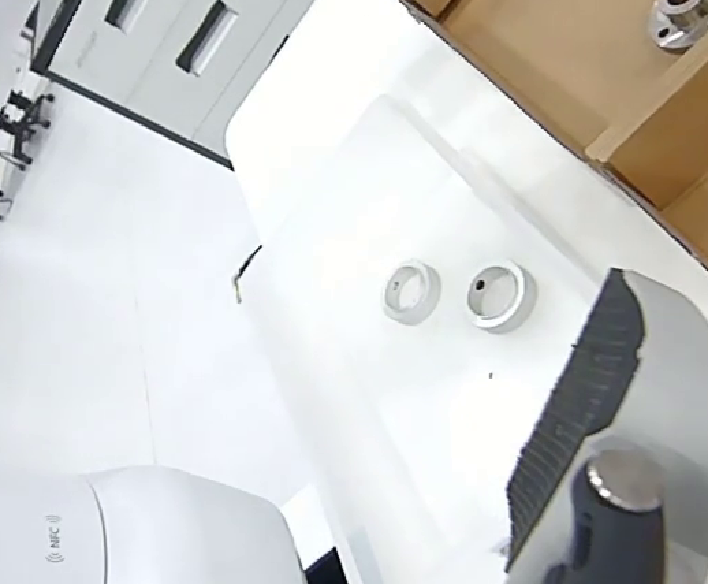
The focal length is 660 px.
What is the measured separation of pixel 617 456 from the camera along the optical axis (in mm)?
81

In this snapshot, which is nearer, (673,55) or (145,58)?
(673,55)

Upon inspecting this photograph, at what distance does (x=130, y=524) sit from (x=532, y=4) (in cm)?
52.3

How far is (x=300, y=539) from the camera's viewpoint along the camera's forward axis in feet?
3.39

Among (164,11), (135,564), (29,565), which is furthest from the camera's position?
(164,11)

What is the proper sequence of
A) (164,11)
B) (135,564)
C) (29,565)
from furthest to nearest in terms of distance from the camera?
(164,11)
(135,564)
(29,565)

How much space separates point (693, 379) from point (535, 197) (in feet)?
1.33

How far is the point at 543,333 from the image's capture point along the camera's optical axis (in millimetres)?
434

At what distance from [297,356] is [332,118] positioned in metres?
0.30

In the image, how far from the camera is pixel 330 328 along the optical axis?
1.975ft

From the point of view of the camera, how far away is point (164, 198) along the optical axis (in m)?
2.81

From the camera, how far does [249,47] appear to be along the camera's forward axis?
41.32 inches

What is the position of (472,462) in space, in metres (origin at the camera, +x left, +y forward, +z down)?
(-0.072, 0.441, 0.114)

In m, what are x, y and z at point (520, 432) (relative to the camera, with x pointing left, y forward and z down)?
(-0.098, 0.422, 0.090)

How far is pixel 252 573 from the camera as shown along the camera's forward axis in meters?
0.53

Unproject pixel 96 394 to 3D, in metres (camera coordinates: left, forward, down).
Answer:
(1.162, 2.748, 0.457)

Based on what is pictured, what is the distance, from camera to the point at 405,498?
1.549 ft

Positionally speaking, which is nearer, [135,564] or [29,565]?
[29,565]

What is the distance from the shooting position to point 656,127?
1.166 ft

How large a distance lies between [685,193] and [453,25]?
287mm

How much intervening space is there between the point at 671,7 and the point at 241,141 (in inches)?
21.95
